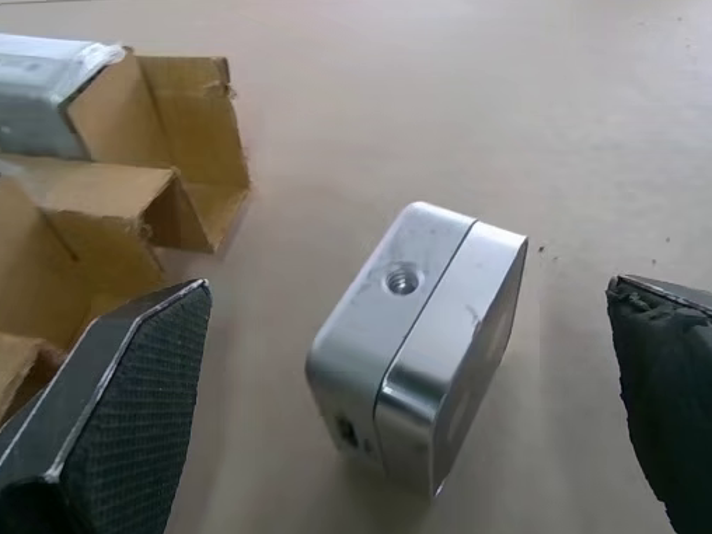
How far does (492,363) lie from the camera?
0.349ft

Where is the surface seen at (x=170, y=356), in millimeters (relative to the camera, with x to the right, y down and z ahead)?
(-28, 13, 82)

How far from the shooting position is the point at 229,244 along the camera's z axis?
0.143 m

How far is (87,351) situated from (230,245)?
0.251 feet

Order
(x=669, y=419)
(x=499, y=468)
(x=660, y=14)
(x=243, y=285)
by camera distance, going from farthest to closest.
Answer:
1. (x=660, y=14)
2. (x=243, y=285)
3. (x=499, y=468)
4. (x=669, y=419)

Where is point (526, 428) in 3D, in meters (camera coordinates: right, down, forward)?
(0.033, 0.031, 0.107)

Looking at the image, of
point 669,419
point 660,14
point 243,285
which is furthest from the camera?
point 660,14

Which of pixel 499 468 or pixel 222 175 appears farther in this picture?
pixel 222 175

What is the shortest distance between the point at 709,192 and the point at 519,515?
0.334 feet

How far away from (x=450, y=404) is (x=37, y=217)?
9.1cm

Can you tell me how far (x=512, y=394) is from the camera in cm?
11.1

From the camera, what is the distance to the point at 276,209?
0.150m

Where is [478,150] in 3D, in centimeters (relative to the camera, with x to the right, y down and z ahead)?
(3.5, -3.4, 15.9)

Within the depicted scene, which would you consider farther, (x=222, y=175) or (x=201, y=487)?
(x=222, y=175)

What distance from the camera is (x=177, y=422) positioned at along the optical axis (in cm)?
8.4

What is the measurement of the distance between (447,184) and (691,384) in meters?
0.090

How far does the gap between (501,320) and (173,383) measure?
0.057 meters

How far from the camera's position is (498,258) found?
93mm

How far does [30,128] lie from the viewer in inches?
4.99

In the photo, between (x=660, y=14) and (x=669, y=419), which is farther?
(x=660, y=14)

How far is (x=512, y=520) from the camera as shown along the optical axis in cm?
9.7

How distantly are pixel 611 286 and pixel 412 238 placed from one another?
1.43 inches

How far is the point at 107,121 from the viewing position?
13.1cm
